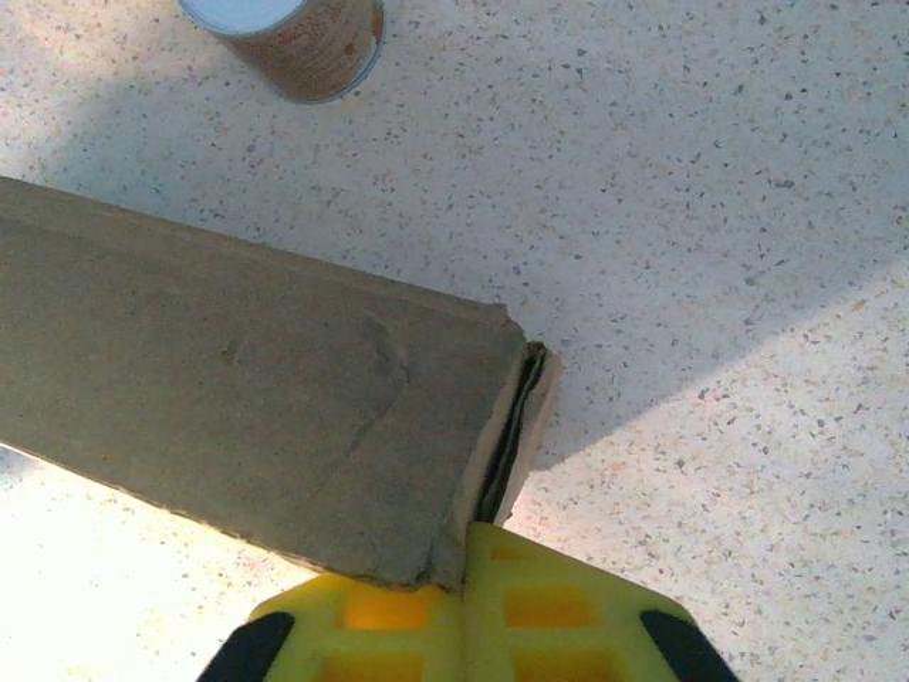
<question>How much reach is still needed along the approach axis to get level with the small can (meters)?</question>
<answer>0.21</answer>
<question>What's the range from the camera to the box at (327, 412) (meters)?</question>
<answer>0.09</answer>
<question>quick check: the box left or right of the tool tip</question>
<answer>left</answer>
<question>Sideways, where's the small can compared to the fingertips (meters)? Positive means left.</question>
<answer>+0.06</answer>
